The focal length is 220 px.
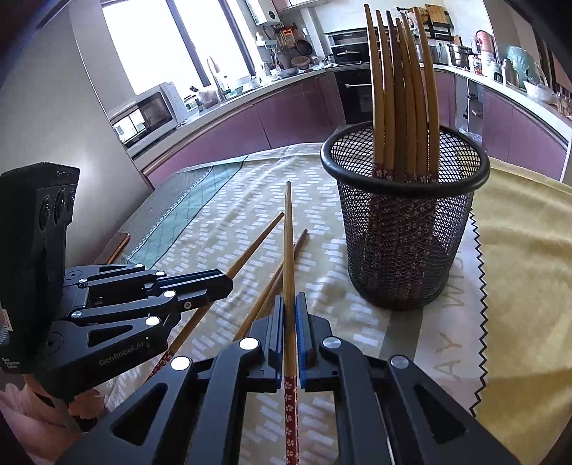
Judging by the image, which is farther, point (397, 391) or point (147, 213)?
point (147, 213)

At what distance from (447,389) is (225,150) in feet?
3.356

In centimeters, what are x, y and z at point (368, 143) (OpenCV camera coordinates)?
(5.1, -6.5, 12.0)

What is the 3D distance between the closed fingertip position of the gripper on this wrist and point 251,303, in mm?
48

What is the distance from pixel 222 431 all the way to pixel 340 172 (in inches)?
3.73

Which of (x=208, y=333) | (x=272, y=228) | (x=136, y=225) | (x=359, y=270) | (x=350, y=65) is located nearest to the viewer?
(x=359, y=270)

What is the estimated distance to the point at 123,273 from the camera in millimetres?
131

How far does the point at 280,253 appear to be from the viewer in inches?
7.66

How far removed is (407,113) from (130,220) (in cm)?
51.1

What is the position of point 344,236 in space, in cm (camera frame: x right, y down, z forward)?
(5.0, -0.9, 18.4)

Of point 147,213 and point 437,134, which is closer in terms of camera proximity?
point 437,134

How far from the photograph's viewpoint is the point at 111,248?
12.84 inches

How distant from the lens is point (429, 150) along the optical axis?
97mm

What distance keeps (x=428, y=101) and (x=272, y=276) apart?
171 millimetres

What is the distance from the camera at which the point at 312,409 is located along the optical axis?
0.101 metres

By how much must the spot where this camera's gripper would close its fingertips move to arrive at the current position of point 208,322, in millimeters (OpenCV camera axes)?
(-66, 26, 37)

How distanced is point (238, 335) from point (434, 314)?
0.137 m

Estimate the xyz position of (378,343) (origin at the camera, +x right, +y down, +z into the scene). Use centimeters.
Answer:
(5.6, 5.8, 11.6)

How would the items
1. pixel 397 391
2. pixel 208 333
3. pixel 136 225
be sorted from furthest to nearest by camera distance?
1. pixel 136 225
2. pixel 208 333
3. pixel 397 391

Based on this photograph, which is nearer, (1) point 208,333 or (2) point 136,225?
(1) point 208,333

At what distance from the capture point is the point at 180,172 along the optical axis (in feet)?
1.557

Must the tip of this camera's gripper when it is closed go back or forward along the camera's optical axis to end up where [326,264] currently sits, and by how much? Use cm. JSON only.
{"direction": "forward", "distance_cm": 4.2}

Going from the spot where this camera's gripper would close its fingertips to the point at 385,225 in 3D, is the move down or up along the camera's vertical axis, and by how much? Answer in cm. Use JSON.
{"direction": "up", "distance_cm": 4.6}

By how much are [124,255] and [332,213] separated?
0.336 m

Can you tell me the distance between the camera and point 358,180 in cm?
7.5

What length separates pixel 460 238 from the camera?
9.2cm

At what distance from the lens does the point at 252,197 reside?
0.902ft
